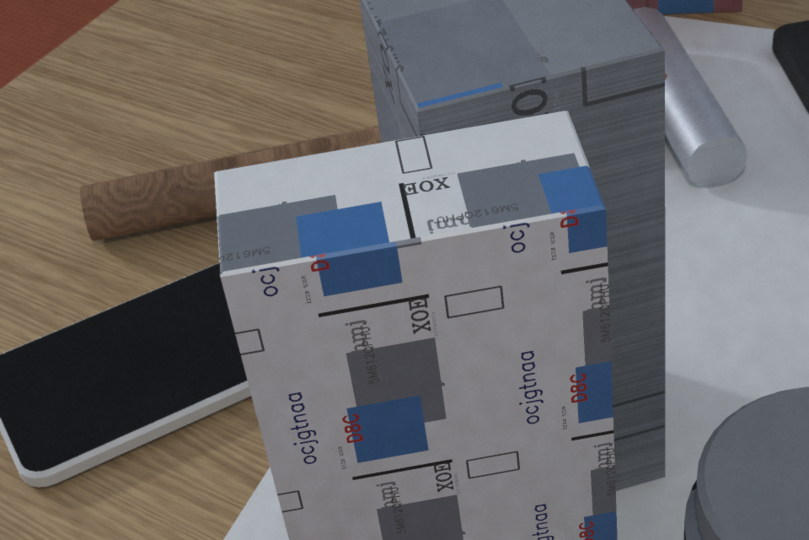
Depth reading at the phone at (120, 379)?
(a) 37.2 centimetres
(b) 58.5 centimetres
b
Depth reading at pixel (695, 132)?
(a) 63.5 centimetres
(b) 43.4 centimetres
a
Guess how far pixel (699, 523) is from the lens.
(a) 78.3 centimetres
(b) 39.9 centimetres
b
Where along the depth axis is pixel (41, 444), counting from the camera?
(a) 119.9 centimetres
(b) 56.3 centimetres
b
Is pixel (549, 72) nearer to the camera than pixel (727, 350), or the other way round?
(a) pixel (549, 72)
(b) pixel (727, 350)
a
